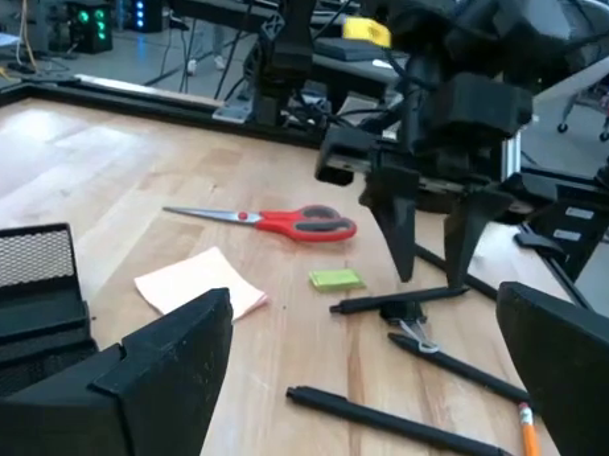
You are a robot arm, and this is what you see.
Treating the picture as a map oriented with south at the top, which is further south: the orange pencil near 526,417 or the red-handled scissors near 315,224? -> the red-handled scissors
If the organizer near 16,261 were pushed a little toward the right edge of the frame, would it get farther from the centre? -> no
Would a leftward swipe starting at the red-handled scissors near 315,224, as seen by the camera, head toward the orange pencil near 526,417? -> no
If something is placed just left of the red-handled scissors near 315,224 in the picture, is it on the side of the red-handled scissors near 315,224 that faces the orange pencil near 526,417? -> no
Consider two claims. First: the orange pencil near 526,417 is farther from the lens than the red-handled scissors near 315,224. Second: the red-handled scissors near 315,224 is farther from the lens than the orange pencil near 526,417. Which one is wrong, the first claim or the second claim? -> the first claim
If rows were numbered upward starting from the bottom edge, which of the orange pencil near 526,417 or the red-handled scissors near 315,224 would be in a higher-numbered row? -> the red-handled scissors
